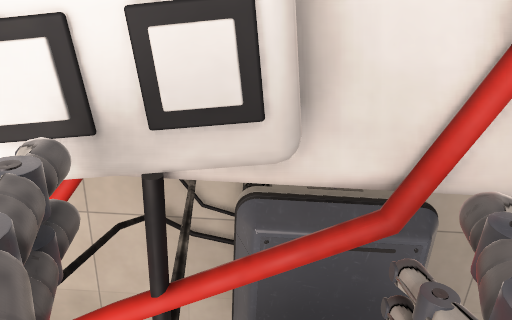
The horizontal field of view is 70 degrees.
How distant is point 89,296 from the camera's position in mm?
1228

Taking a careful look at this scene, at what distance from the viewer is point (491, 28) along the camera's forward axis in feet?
0.552

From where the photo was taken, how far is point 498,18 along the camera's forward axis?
6.56 inches

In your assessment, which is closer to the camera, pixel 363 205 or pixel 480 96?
pixel 480 96

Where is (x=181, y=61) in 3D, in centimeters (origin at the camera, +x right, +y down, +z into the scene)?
(-2.6, -3.5, 12.9)

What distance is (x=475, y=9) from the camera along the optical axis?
166 millimetres

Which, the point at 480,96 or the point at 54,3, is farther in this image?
the point at 480,96

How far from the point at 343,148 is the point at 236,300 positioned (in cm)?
85.6

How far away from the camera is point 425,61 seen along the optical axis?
0.573ft

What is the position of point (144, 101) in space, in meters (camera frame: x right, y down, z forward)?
(-0.041, -0.022, 0.137)

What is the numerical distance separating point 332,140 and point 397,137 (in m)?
0.033

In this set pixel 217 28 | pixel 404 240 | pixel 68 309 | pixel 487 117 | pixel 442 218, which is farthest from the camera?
pixel 68 309

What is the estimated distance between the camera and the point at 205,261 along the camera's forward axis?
116.2 centimetres

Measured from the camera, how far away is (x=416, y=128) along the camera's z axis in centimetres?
18.7

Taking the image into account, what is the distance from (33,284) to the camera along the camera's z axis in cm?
9.2

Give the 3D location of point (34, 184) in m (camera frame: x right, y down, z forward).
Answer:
(-0.058, 0.006, 0.096)

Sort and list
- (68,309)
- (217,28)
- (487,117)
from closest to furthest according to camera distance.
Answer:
(217,28) < (487,117) < (68,309)

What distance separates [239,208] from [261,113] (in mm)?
740

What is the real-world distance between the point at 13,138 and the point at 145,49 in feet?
0.214

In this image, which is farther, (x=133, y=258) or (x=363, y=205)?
(x=133, y=258)

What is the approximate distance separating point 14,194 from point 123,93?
0.205ft

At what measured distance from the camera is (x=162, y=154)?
0.148 metres
